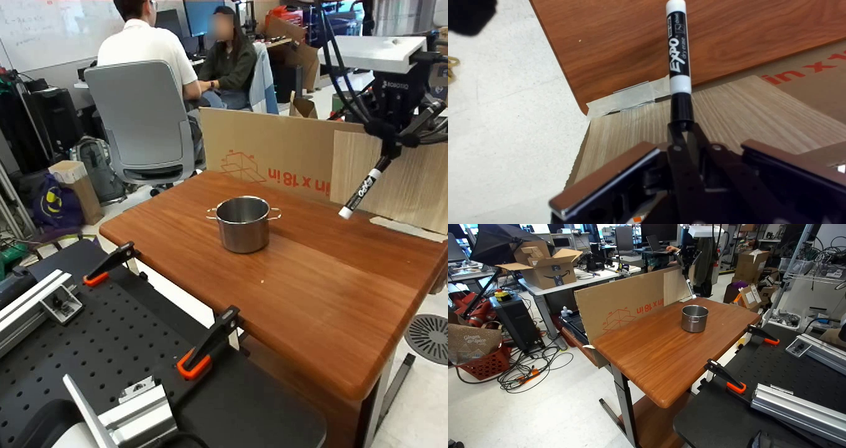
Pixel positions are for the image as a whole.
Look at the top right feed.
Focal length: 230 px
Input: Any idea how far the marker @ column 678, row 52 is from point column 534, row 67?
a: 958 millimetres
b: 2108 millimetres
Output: a
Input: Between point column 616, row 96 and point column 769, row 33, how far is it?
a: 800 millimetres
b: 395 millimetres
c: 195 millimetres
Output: c
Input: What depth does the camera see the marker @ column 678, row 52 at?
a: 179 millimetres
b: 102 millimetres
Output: a
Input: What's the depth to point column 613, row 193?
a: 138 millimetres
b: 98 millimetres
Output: b
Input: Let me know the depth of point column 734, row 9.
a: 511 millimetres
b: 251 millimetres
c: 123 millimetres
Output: b
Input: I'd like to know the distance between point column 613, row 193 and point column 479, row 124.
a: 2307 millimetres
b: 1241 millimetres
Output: b
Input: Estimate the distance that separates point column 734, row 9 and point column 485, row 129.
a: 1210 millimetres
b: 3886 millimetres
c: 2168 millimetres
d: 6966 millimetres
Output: a
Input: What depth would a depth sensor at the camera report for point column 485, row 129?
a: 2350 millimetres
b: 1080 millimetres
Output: b
